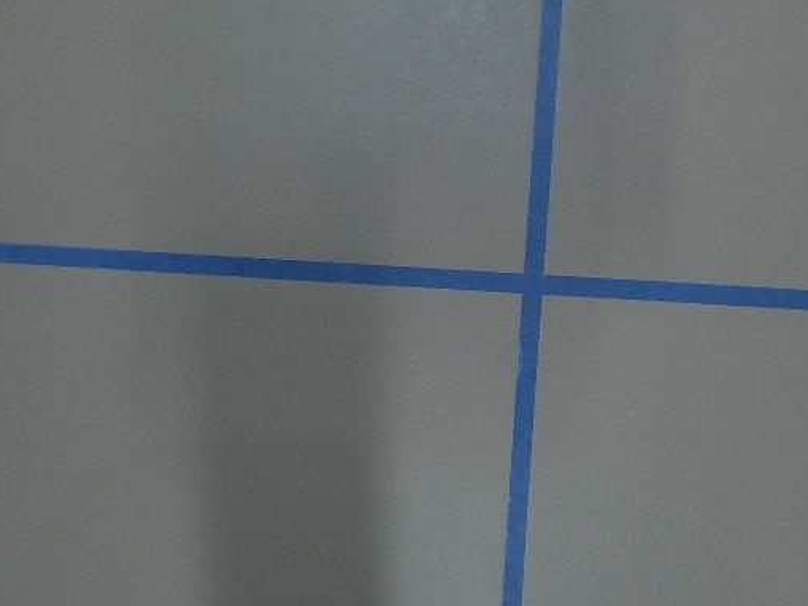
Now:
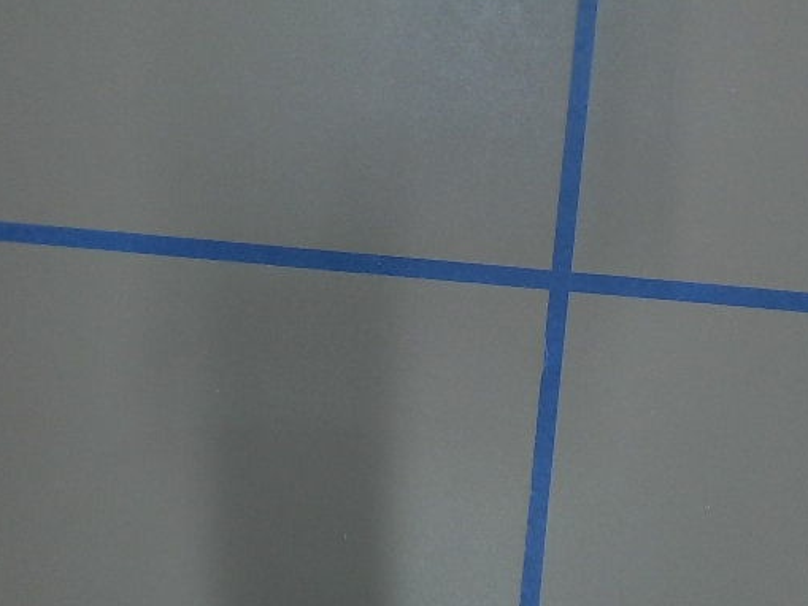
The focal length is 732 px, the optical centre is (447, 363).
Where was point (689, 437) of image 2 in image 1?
[668, 437]
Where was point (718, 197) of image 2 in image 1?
[690, 194]
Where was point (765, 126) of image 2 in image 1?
[737, 120]
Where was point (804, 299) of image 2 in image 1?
[780, 294]
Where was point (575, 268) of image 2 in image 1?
[548, 271]
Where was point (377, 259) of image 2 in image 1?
[346, 267]
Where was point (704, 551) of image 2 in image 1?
[686, 552]
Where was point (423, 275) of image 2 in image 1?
[394, 282]
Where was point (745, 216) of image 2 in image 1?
[718, 213]
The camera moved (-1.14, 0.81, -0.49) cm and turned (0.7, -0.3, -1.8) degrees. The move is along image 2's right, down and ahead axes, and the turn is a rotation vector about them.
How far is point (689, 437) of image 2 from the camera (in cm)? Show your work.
Match in image 1: (668, 437)
Lens distortion: small
Without the rotation = (668, 437) rotated by (-0.7, 0.3, 1.8) degrees = (670, 453)
Shift in x = 670 - 689 = -19 px
Pixels from centre = 670 - 447 = 223 px
Depth = (focal length × move right - pixels from centre × move ahead) / shift = (732 × (-1.14) - 223 × (-0.49)) / (-19) = (-834.48 - (-109.27)) / (-19) = -725.21 / (-19) = 38.2 cm
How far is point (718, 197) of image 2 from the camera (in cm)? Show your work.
Match in image 1: (690, 194)
Lens distortion: small
Without the rotation = (690, 194) rotated by (-0.7, 0.3, 1.8) degrees = (699, 211)
Shift in x = 699 - 718 = -19 px
Pixels from centre = 699 - 447 = 252 px
Depth = (focal length × move right - pixels from centre × move ahead) / shift = (732 × (-1.14) - 252 × (-0.49)) / (-19) = (-834.48 - (-123.48)) / (-19) = -711 / (-19) = 37.4 cm
